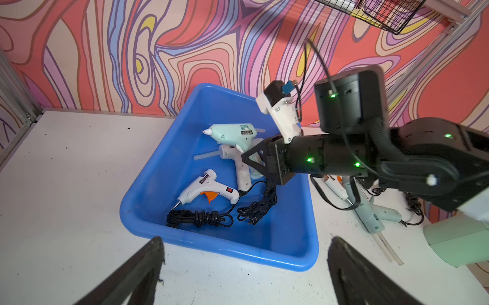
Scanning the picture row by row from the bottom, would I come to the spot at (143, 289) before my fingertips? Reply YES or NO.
YES.
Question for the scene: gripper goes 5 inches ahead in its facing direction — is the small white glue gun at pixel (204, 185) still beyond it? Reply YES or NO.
YES
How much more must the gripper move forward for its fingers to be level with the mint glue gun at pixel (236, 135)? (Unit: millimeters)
Moving straight along its axis, the tool tip reaches the level of the mint glue gun at pixel (236, 135) after 262 millimeters.
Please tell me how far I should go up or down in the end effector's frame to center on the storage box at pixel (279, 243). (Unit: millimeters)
In the gripper's frame, the vertical correction needed to align with the storage box at pixel (279, 243) is 234 millimeters down.
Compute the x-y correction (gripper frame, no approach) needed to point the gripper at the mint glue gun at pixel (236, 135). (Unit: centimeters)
The alignment correction needed for the mint glue gun at pixel (236, 135) in the tool frame is 1.7 centimeters to the left and 4.5 centimeters down.
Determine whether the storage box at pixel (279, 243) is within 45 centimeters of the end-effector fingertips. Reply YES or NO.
YES
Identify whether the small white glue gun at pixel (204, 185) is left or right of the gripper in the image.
With respect to the fingers, the small white glue gun at pixel (204, 185) is located on the left.
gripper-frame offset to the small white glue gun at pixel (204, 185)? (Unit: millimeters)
In the gripper's frame, the offset from the fingertips to the small white glue gun at pixel (204, 185) is 95 millimeters to the left, 160 millimeters down and 255 millimeters forward.
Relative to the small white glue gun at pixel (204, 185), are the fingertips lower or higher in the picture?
The fingertips are lower in the picture.
